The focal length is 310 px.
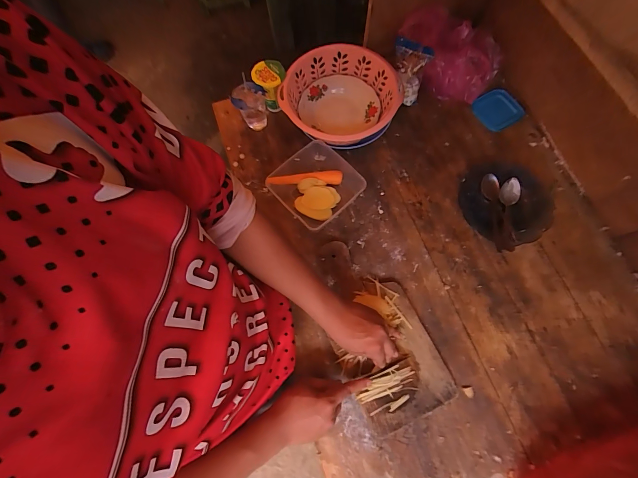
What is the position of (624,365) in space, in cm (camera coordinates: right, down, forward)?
(54.5, 22.7, 55.0)

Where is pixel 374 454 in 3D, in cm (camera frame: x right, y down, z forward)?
(9.4, 36.2, 51.6)

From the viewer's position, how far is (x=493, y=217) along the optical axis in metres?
0.624

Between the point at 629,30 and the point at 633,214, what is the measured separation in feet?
1.566

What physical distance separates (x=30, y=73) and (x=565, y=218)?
824 millimetres

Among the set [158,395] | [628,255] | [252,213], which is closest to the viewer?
[158,395]

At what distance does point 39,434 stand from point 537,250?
746 mm

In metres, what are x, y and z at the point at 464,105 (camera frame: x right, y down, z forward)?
(0.323, -0.297, 0.680)

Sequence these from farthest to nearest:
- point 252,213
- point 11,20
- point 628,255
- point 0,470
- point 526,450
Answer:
point 628,255 → point 526,450 → point 252,213 → point 11,20 → point 0,470

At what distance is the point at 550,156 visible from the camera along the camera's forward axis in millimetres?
673

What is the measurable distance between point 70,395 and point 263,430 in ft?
1.036

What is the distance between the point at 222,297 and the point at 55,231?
163 mm

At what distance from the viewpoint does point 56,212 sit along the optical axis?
0.183 m

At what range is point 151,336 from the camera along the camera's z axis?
240 millimetres

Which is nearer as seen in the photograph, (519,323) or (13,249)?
(13,249)

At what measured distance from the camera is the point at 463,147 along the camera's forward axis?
678 millimetres

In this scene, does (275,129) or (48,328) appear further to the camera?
(275,129)

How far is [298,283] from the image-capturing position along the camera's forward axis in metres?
0.448

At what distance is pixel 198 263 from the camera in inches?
11.10

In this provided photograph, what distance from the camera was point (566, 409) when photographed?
53.5 centimetres

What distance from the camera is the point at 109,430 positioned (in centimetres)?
20.1

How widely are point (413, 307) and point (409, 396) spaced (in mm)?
153
